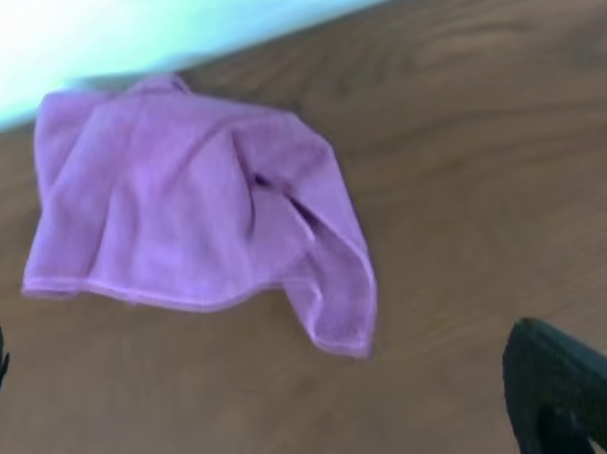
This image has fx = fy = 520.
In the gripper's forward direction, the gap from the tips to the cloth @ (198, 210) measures 20.8 centimeters.
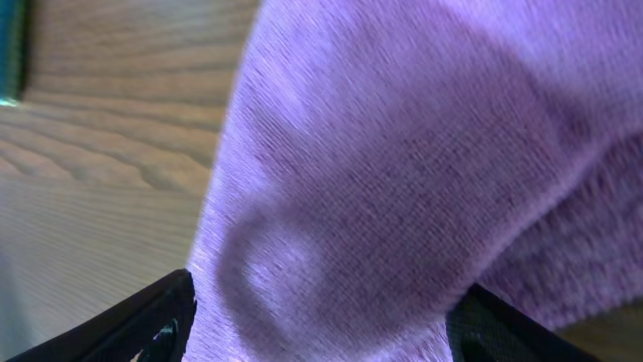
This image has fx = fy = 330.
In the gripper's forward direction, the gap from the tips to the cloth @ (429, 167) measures 2.6 centimeters.
